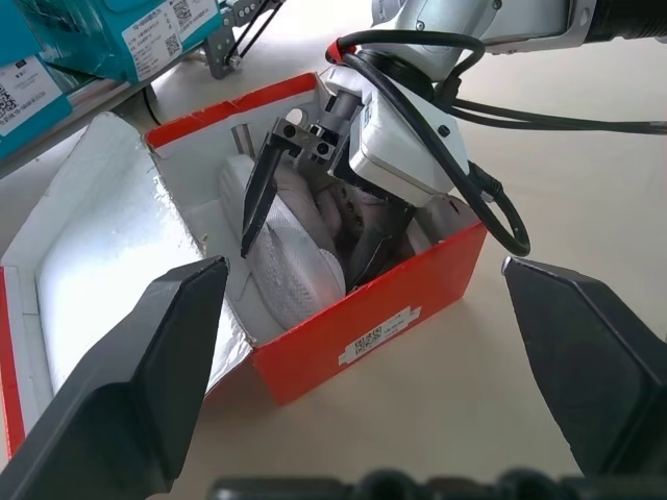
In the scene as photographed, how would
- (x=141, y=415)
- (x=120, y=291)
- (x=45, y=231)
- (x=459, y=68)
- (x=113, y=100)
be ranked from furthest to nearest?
1. (x=113, y=100)
2. (x=45, y=231)
3. (x=120, y=291)
4. (x=459, y=68)
5. (x=141, y=415)

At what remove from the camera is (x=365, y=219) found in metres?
0.241

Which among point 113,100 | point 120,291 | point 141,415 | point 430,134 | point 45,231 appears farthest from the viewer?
point 113,100

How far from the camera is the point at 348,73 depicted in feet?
0.635

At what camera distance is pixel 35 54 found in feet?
0.911

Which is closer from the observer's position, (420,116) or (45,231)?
(420,116)

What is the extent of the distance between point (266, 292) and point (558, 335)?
0.207 meters

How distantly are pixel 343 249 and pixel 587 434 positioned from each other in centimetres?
19.8

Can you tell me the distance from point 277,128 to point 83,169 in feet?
0.481

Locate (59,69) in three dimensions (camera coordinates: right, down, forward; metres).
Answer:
(-0.241, -0.162, 0.359)

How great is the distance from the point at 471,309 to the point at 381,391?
8.0 cm

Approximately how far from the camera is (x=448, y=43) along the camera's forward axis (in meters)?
0.175

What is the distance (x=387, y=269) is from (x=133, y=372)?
188 mm

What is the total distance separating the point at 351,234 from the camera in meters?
0.259

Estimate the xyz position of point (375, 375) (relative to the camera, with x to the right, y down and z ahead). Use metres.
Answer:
(0.026, 0.074, 0.245)

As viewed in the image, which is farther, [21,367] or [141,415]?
[21,367]

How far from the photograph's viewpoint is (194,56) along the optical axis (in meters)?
0.458

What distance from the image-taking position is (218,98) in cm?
42.5

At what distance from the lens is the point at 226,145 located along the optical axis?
0.304m

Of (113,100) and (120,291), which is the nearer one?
(120,291)

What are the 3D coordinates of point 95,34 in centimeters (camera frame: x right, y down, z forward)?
(-17.7, -16.3, 30.3)

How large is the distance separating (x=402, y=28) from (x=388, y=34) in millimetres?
19

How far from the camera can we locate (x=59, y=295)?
270 millimetres
